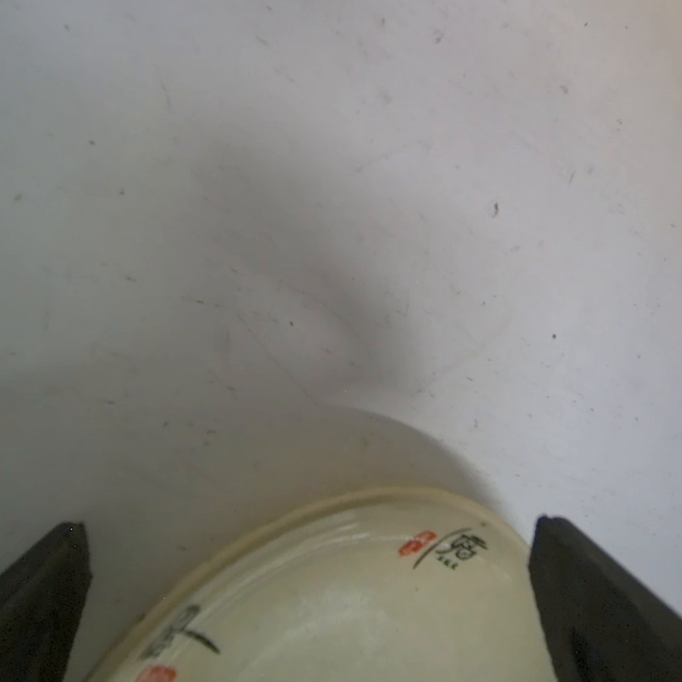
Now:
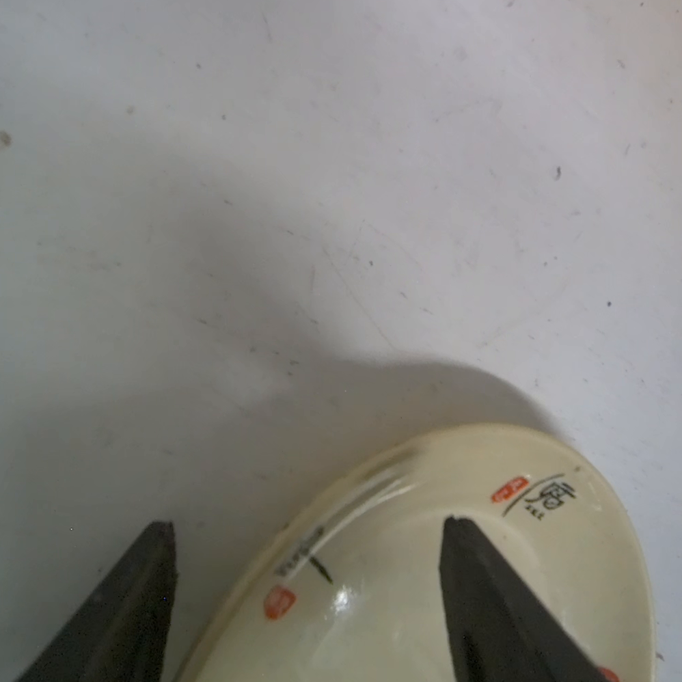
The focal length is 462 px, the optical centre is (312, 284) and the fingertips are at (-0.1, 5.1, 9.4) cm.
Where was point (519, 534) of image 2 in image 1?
[429, 585]
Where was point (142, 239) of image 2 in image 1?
[38, 325]
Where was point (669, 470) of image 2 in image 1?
[622, 494]
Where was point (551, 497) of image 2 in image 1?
[463, 548]
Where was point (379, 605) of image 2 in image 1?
[276, 674]
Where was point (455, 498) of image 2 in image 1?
[362, 554]
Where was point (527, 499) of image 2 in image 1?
[438, 550]
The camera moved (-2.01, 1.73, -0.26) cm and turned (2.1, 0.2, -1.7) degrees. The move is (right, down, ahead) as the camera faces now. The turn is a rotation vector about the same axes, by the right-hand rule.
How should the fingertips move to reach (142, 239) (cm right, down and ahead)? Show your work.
Match in image 1: (38, 325)
Lens distortion: small
Corrected for the turn = (38, 325) rotated by (-2.1, -0.2, 1.7) degrees = (33, 334)
Disparity in x = 33 − 142 = -109 px
Pixels from centre = 33 − 312 = -279 px
Depth = (focal length × move right − pixels from centre × move ahead) ÷ disparity = (462 × (-2.01) − (-279) × (-0.26)) ÷ (-109) = (-928.62 − 72.54) ÷ (-109) = -1001.16 ÷ (-109) = 9.2 cm
Right of the camera = (x − centre x) × depth ÷ focal length = (142 − 312) × 9.2 ÷ 462 = -3.4 cm
Down from the camera = (y − centre y) × depth ÷ focal length = (239 − 284) × 9.2 ÷ 462 = -0.9 cm
Offset = (right, down, depth) − fingertips = (-3.4, -0.9, 9.2) − (-0.1, 5.1, 9.4) = (-3.3, -6.0, -0.2) cm
Between the fingers? no
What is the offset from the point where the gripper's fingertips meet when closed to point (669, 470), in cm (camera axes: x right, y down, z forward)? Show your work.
Match in image 1: (622, 494)
Lens distortion: small
Corrected for the turn = (622, 494) rotated by (-2.1, -0.2, 1.7) degrees = (618, 524)
Disparity in y = 524 − 470 = 54 px
Pixels from centre = 524 − 284 = 240 px
Depth = (focal length × move down − pixels from centre × move ahead) ÷ disparity = (462 × 1.73 − 240 × (-0.26)) ÷ 54 = (799.26 − (-62.4)) ÷ 54 = 861.66 ÷ 54 = 16.0 cm
Right of the camera ≈ 12.4 cm
Down from the camera ≈ 6.0 cm
Offset = (right, down, depth) − fingertips = (12.4, 6.0, 16.0) − (-0.1, 5.1, 9.4) = (12.5, 0.9, 6.6) cm
Between the fingers? no
